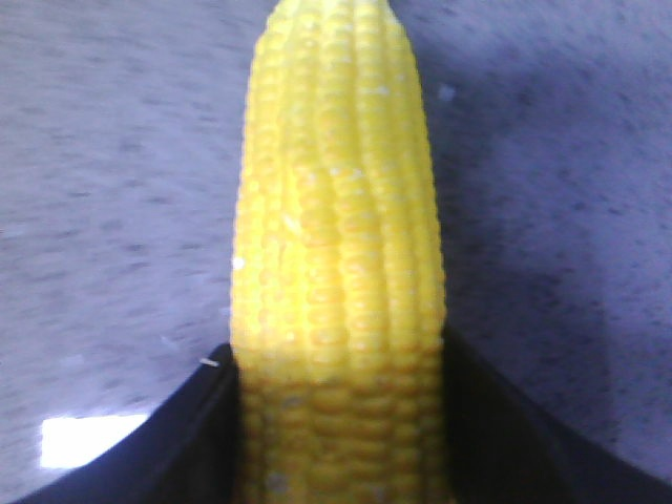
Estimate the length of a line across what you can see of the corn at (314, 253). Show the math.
Physical size ≈ 4.2 cm
Edge pixels: (233, 256), (440, 249)
Size in pixels = sqrt((440 - 233)^2 + (256 - 249)^2) = 207 px
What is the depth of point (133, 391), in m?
0.16
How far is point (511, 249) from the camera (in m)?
0.16
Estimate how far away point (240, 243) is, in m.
0.10
